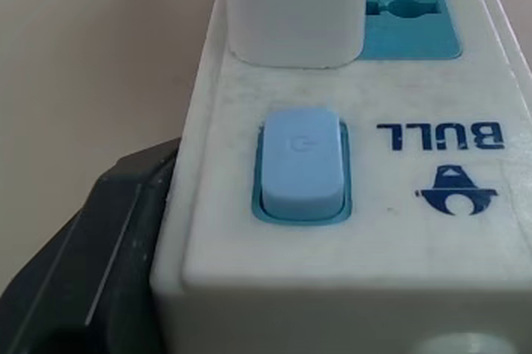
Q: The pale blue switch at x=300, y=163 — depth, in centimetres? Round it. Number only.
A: 8
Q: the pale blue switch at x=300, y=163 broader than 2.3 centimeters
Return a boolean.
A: False
